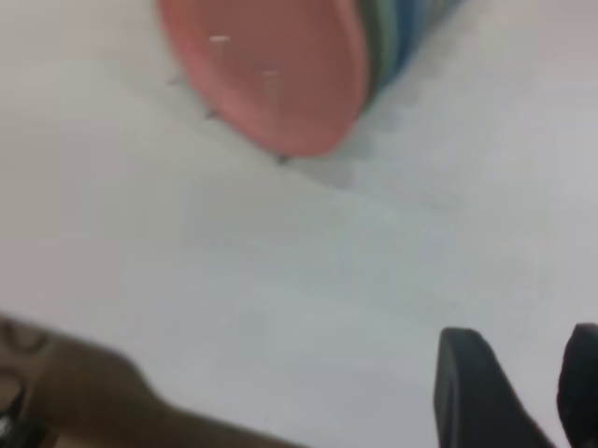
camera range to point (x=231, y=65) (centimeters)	47.8
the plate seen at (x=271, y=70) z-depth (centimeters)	45.4
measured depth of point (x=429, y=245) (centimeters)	46.4
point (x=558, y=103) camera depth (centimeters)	53.8
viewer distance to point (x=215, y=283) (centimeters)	44.4
